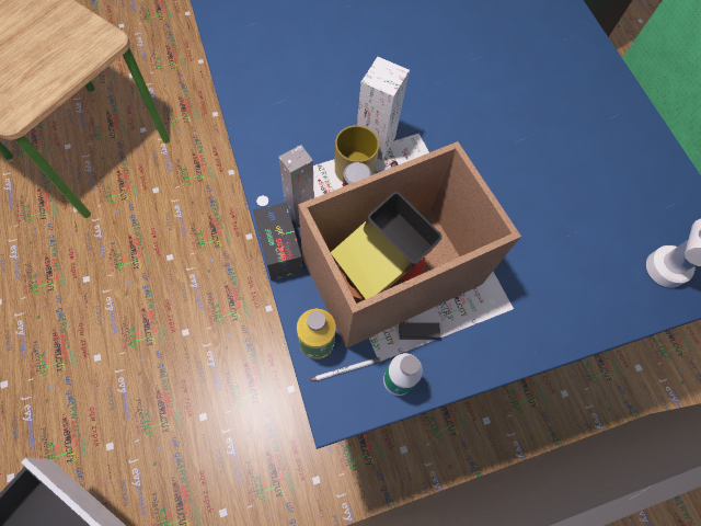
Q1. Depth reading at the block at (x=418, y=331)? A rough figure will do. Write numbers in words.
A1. Nine hundred sixty millimetres

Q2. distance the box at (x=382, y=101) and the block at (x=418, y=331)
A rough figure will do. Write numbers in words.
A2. Four hundred thirty-five millimetres

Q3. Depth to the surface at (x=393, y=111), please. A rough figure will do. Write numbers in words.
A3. One thousand one millimetres

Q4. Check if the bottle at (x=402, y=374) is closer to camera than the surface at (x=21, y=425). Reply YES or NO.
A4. YES

